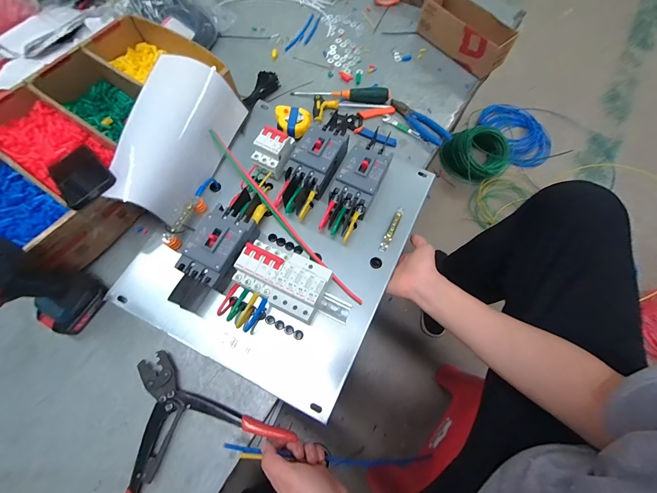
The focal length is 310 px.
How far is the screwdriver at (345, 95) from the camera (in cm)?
72.2
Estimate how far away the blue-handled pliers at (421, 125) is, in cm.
69.8
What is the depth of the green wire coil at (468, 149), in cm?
113.2
